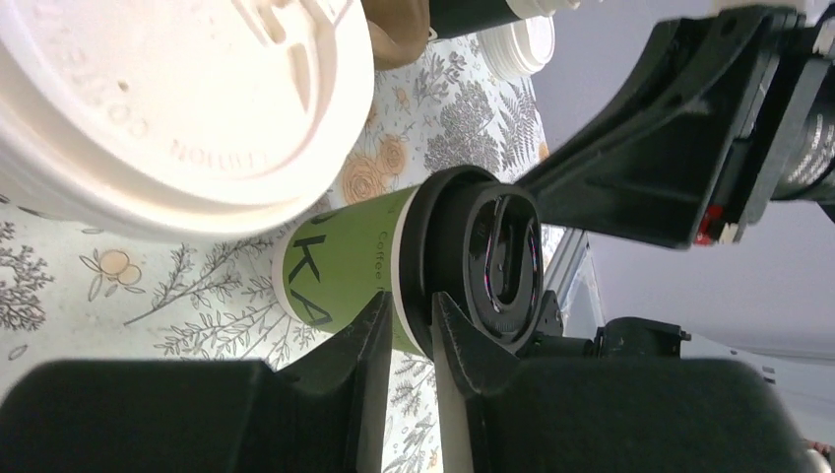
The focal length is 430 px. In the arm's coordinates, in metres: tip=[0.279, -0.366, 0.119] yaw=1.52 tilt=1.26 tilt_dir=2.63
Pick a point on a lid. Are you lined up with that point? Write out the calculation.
Lid: at (189, 83)
Going straight down, the gripper lands at: (241, 296)
Error right in the image ≈ -0.086 m
Error up in the image ≈ 0.038 m
Image right, in the arm's axes = (cos(yaw), sin(yaw)) = (cos(1.52), sin(1.52)) = (0.051, 0.999)
Image up, in the arm's axes = (-sin(yaw), cos(yaw)) = (-0.999, 0.051)
Move = error right × image right + error up × image up = -0.086 × (0.051, 0.999) + 0.038 × (-0.999, 0.051) = (-0.042, -0.084) m
Target = tip + move = (0.279, -0.366) + (-0.042, -0.084) = (0.237, -0.450) m
Distance to move = √((-0.042)² + (-0.084)²) = 0.094 m
Lined up (within 0.02 m)? 0.094 ≥ 0.02, so no
